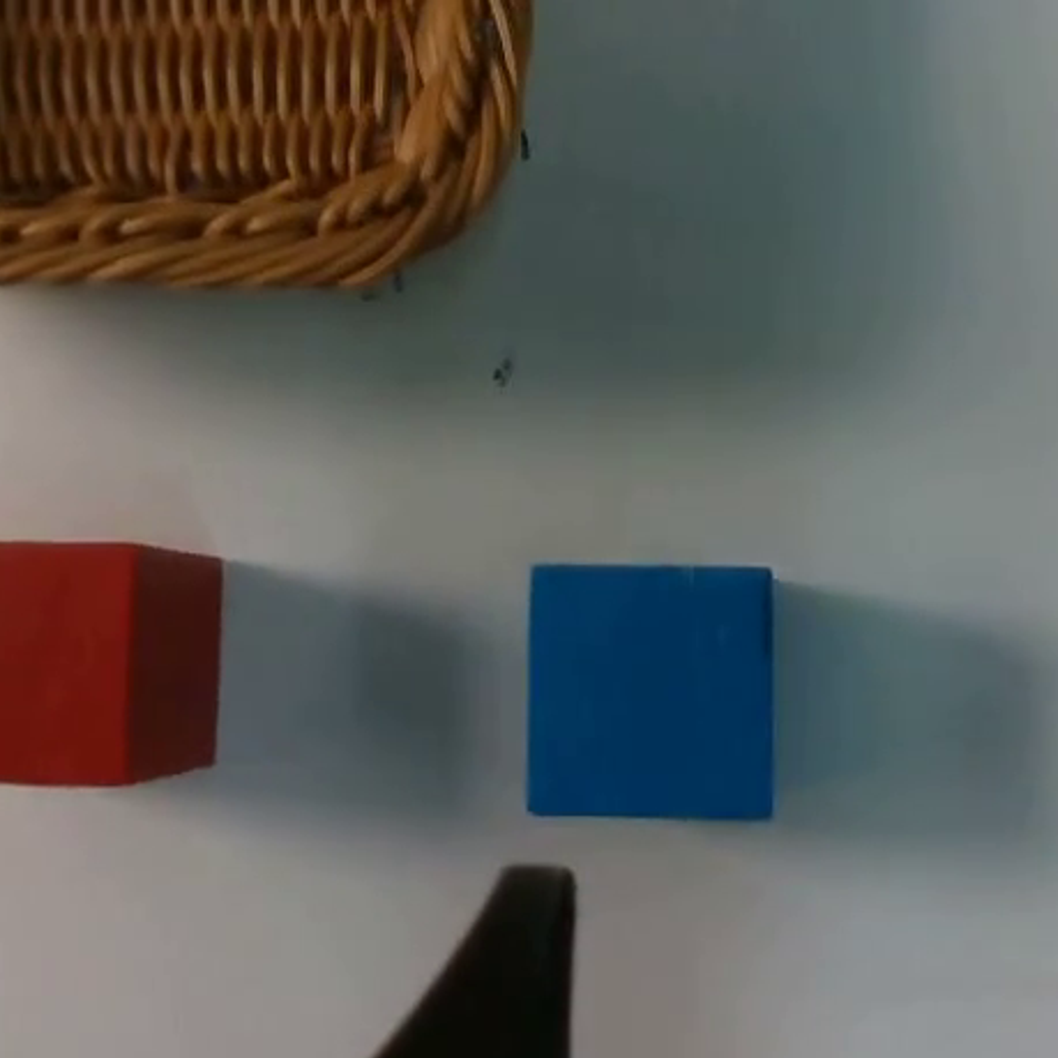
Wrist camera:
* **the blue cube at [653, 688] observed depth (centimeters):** 27.8
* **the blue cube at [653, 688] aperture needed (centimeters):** 4.9
